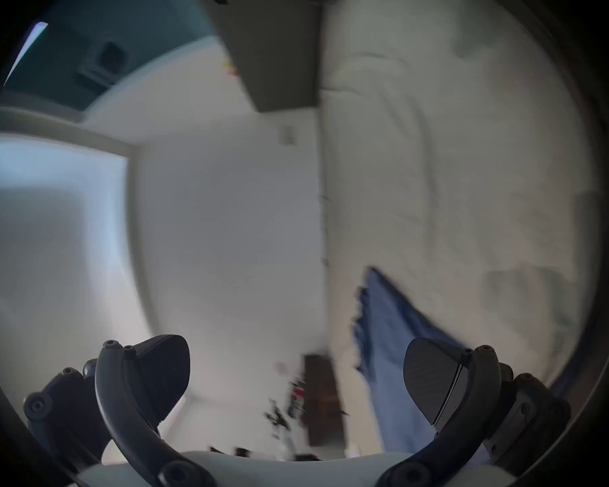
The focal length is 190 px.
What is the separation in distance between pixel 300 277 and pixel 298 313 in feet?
1.109

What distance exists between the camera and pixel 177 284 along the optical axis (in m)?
1.542

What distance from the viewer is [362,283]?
1.860ft

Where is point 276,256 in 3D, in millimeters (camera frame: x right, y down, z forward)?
(-222, 106, 1530)

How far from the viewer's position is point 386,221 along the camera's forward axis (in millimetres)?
339

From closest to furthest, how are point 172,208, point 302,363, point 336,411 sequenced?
point 336,411
point 172,208
point 302,363

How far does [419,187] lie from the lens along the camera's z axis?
0.710 ft

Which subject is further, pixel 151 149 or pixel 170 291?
pixel 170 291

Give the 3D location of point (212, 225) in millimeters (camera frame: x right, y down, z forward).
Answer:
(-759, -152, 1472)

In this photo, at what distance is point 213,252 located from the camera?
150.8cm

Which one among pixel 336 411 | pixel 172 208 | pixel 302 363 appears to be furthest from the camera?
pixel 302 363

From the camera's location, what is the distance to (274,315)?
1613 mm

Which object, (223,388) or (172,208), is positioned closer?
(172,208)

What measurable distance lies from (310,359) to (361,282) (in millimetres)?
1459

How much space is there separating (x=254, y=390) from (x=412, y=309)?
91.37 inches

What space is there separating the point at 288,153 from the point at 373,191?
1.223m

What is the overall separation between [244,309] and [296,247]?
724mm

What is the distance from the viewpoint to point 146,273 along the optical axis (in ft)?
4.977

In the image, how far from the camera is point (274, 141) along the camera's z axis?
1380 mm

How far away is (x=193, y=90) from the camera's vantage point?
79.3 cm

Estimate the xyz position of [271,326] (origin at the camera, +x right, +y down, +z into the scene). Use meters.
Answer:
(-0.300, 0.754, 1.630)

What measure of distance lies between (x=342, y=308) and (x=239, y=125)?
1.562m

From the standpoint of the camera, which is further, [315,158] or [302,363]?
[302,363]
